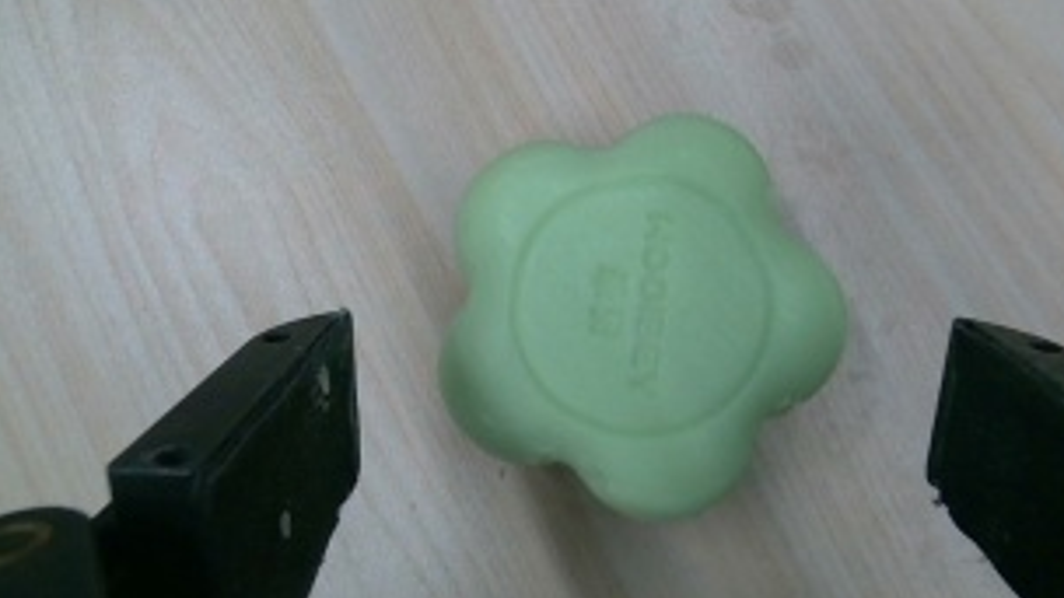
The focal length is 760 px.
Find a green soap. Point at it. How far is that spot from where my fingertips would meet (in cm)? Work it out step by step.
Where the fingertips would meet: pixel (629, 341), depth ≈ 11.2 cm
Green soap: pixel (649, 323), depth ≈ 11.3 cm
Ahead = object depth − fingertip depth = 11.3 − 11.2 = 0.1 cm
Right of the fingertips ≈ 0.3 cm
Down from the fingertips ≈ -0.3 cm
Distance = √(ahead² + right² + down²) = √(0.1² + 0.3² + (-0.3)²) = 0.4 cm
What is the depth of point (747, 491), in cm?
14.6
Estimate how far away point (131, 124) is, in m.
0.149
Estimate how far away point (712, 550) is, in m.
0.145
